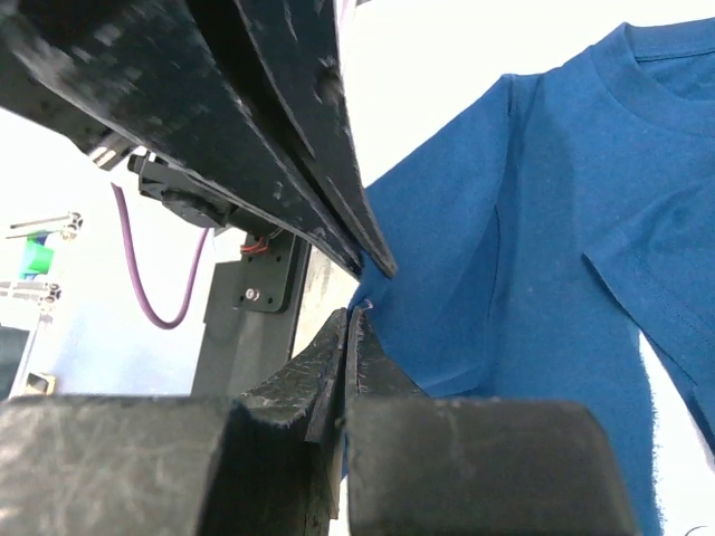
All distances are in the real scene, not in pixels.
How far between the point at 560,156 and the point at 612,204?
0.050 meters

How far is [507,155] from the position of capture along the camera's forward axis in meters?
0.316

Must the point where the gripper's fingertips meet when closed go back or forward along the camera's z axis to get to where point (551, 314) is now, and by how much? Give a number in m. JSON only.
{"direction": "forward", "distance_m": 0.124}

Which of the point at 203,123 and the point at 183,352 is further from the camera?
the point at 183,352

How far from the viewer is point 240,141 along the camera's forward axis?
93mm

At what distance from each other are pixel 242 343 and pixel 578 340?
296 mm

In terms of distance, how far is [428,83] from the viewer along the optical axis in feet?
1.269

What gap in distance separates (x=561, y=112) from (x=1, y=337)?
832mm

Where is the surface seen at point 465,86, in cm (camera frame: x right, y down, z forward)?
(8.2, -14.9, 36.3)

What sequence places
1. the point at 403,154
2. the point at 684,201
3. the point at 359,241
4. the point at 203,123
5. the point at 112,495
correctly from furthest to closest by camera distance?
the point at 403,154 → the point at 684,201 → the point at 359,241 → the point at 203,123 → the point at 112,495

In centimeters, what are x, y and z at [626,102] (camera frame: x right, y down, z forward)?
(16.9, -10.7, 28.3)

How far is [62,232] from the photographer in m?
0.759

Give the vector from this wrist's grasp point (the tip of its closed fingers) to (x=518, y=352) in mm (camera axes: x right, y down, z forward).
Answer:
(102, 36, 129)

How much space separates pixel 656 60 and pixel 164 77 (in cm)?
32.1

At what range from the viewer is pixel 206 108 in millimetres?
81

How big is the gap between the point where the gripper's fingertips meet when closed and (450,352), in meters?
0.130

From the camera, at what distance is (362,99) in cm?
42.8

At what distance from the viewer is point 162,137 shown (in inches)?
3.12

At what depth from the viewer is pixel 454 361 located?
264 mm

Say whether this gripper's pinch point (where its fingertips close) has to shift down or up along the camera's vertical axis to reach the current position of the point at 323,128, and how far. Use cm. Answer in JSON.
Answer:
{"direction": "up", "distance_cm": 5.2}

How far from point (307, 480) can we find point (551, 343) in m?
0.245

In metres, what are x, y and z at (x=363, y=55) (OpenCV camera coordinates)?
(-0.003, -0.215, 0.446)

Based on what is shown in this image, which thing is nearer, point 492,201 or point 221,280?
point 492,201

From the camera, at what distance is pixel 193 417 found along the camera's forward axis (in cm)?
3.3

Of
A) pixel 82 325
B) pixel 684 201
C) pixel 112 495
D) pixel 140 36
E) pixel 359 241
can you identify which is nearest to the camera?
pixel 112 495

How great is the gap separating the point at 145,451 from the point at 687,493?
0.898 feet

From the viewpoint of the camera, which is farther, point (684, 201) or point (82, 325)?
point (82, 325)
